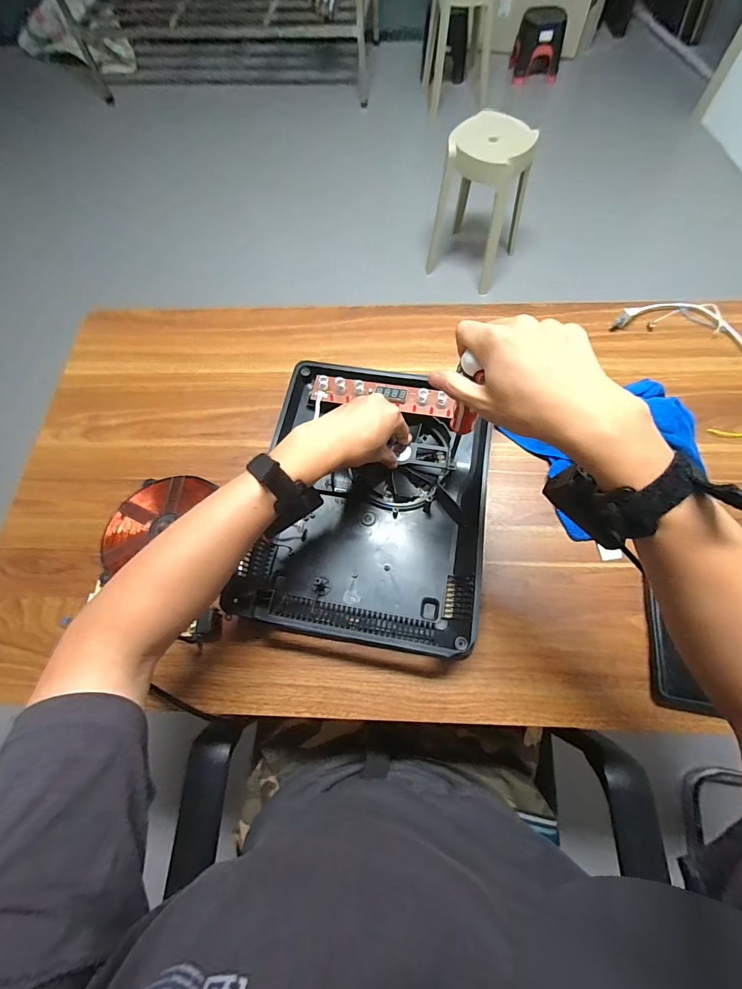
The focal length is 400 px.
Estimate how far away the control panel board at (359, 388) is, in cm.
52.0
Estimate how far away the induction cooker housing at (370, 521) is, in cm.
49.0
